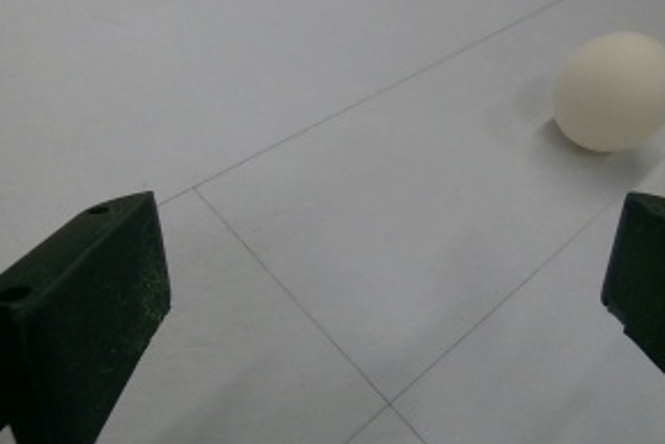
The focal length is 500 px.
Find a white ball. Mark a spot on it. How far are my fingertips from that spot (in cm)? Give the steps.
Where the fingertips would meet: at (376, 238), depth ≈ 10.8 cm
White ball: at (617, 93), depth ≈ 16.2 cm
Forward = object depth − fingertip depth = 16.2 − 10.8 = 5.4 cm
Right of the fingertips ≈ 8.1 cm
Down from the fingertips ≈ -5.0 cm
Total distance = √(forward² + right² + down²) = √(5.4² + 8.1² + (-5.0)²) = 10.9 cm
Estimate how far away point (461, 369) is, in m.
0.132
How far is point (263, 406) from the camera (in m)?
0.122
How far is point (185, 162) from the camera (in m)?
0.167
